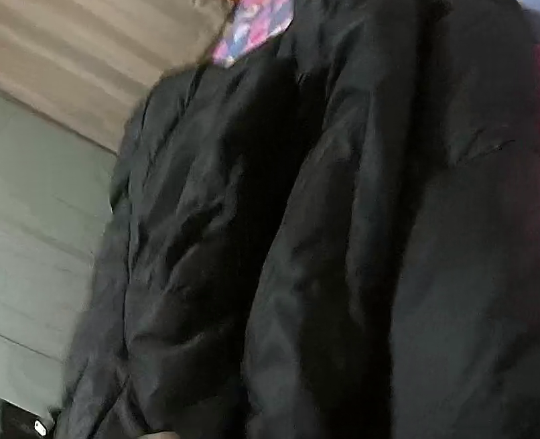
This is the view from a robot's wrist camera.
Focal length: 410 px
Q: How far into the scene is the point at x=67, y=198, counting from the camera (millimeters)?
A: 2270 mm
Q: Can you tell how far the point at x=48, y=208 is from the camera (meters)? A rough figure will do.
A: 2.17 m
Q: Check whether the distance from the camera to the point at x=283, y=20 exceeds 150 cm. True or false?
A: false
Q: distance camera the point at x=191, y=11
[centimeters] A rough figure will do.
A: 174 cm
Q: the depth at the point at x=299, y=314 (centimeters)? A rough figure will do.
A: 11 cm
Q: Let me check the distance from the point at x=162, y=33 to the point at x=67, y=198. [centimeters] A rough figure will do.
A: 110 cm
